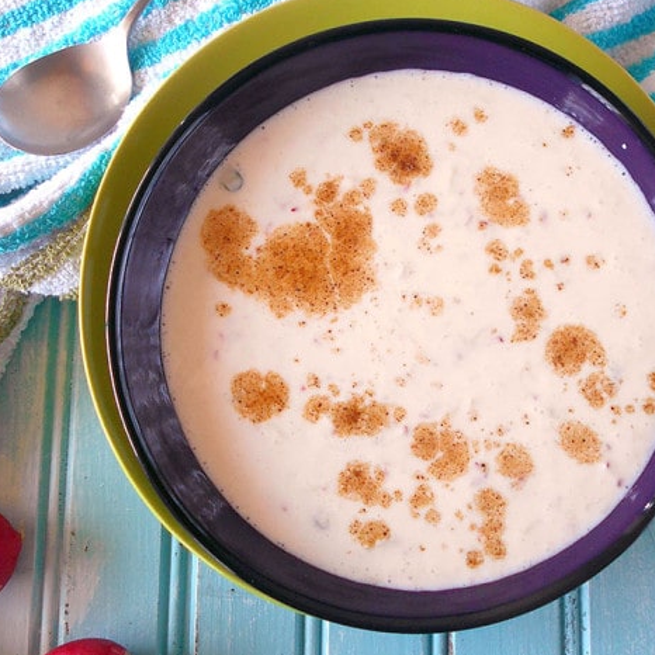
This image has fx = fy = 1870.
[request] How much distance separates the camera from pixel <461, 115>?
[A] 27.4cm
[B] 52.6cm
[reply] [B] 52.6cm
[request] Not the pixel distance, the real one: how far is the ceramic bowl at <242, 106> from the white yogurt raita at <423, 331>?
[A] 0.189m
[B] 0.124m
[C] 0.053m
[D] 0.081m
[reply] [D] 0.081m
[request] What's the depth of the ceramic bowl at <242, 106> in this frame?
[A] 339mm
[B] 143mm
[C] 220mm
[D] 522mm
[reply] [D] 522mm
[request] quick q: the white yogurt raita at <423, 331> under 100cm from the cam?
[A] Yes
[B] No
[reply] [A] Yes
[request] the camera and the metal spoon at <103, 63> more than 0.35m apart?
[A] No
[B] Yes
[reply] [B] Yes
